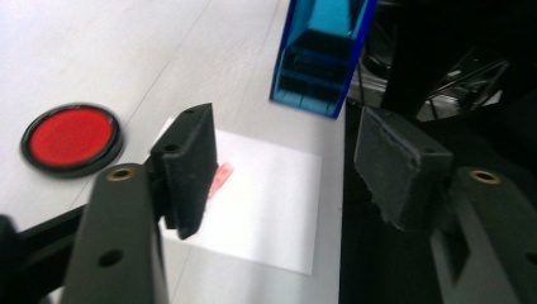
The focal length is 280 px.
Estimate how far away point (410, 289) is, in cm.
20.5
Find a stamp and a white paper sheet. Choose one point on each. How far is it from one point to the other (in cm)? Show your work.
Stamp: at (321, 57), depth ≈ 10.8 cm
White paper sheet: at (266, 203), depth ≈ 22.2 cm
Offset in the image plane ≈ 8.2 cm
Depth offset = 22.2 - 10.8 = 11.4 cm
Distance = sqrt(offset in the image plane^2 + depth offset^2) = sqrt(8.2^2 + 11.4^2) = 14.0 cm
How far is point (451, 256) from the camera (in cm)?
7.0
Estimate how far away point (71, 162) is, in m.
0.20
